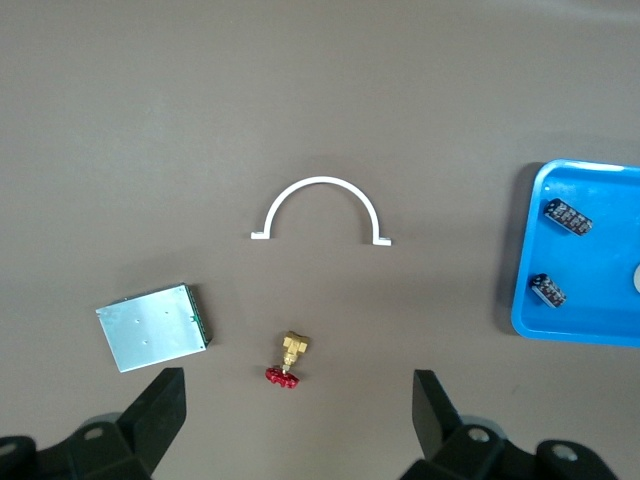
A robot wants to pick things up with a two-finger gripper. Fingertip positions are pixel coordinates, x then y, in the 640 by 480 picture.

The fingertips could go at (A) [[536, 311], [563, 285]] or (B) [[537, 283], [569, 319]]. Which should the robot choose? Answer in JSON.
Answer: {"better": "A", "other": "finger_hits_object"}

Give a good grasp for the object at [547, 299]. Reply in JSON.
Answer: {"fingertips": [[529, 299], [554, 277]]}

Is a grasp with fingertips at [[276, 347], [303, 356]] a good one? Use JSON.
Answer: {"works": true}

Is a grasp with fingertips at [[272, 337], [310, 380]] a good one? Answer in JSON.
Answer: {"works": true}

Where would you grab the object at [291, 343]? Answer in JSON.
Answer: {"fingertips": [[277, 352], [301, 360]]}

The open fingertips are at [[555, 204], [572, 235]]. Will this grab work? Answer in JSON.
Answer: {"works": false, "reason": "finger_hits_object"}

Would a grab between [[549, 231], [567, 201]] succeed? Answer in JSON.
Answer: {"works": true}

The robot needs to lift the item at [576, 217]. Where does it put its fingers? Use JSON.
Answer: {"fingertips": [[535, 218], [587, 215]]}

